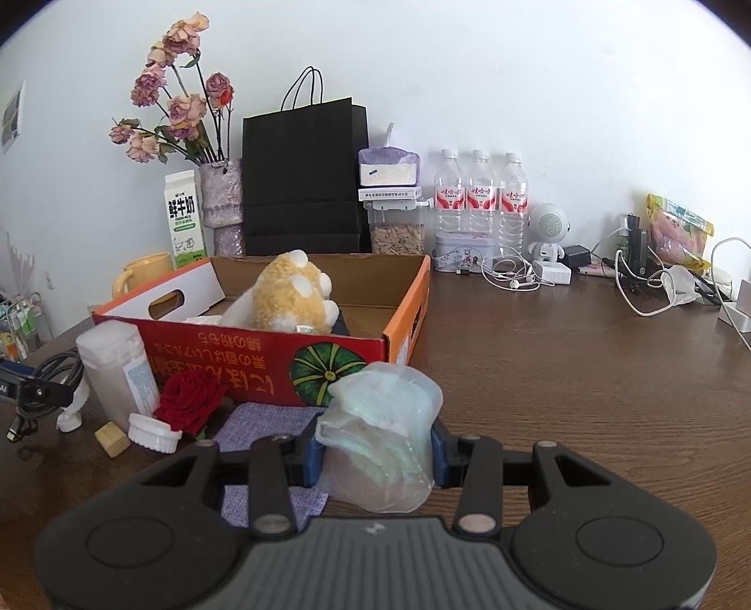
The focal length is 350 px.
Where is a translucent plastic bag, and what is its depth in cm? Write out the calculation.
Position in the image: (374, 430)
Opposite edges: (316, 430), (430, 443)
Size in the image = √((430 − 316)² + (443 − 430)²) = 115 px
Physical size ≈ 3.8 cm
Distance from the camera = focal length × physical size ÷ size in the image = 350 × 3.8 ÷ 115 = 11.6 cm
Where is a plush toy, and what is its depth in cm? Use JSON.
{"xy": [290, 293], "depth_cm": 23.7}
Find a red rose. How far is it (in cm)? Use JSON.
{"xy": [191, 394], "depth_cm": 22.8}
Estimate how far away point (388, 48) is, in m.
0.541
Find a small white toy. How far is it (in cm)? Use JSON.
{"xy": [548, 225], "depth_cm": 58.8}
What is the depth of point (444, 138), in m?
0.612
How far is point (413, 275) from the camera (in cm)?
41.4
